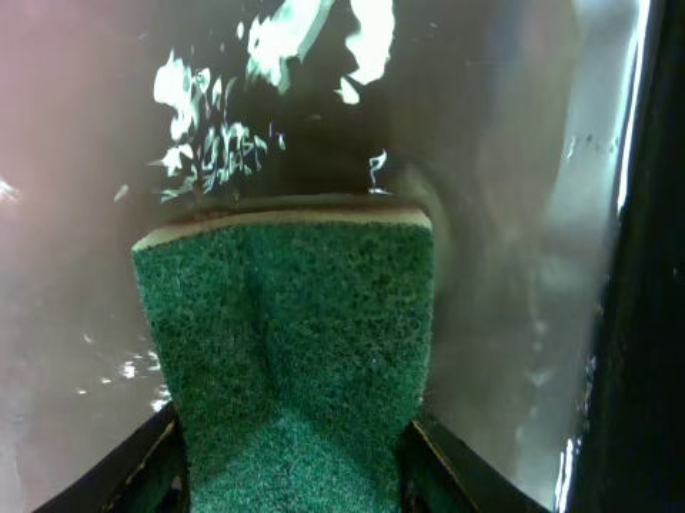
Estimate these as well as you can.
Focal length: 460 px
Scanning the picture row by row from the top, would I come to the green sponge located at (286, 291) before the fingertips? Yes.
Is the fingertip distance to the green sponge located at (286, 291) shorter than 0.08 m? Yes.
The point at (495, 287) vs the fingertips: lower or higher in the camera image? Higher.
